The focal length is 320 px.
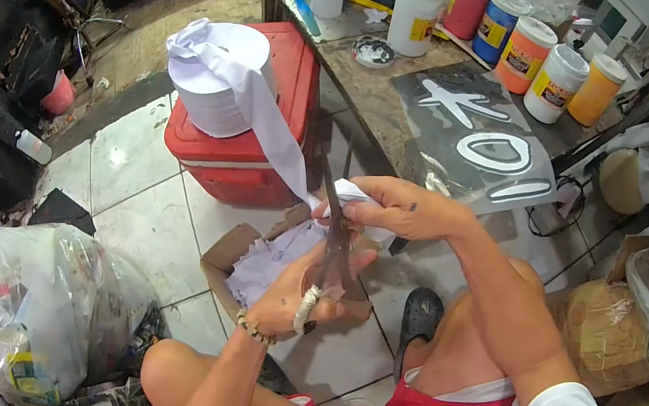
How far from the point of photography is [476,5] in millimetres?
594

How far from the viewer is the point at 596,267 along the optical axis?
0.79m

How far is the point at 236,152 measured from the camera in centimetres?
61.7

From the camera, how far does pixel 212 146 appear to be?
625 mm

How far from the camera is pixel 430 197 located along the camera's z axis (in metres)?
0.32

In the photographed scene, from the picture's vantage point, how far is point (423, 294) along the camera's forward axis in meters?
0.77

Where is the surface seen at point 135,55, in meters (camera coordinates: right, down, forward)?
(-0.969, -0.763, 1.301)

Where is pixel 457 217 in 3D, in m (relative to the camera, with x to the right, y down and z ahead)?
(0.137, 0.014, 0.309)

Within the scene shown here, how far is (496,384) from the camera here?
353 mm

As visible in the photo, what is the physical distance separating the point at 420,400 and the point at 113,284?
0.72 m

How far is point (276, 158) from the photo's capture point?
62.7 centimetres

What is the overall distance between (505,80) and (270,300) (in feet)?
2.16

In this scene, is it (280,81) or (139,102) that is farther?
(139,102)

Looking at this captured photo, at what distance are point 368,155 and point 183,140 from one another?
0.56 metres

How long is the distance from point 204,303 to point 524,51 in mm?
1008

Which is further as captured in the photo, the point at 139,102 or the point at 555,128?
the point at 139,102

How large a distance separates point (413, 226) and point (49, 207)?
4.150 ft

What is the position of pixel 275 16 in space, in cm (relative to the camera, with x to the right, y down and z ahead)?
(-20.7, -75.9, 113.6)

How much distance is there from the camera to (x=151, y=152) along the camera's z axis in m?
1.01

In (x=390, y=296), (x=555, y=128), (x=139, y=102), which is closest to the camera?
(x=555, y=128)

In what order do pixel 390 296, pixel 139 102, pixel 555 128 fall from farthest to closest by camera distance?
pixel 139 102 → pixel 390 296 → pixel 555 128

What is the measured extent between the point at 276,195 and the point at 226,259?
0.21 meters
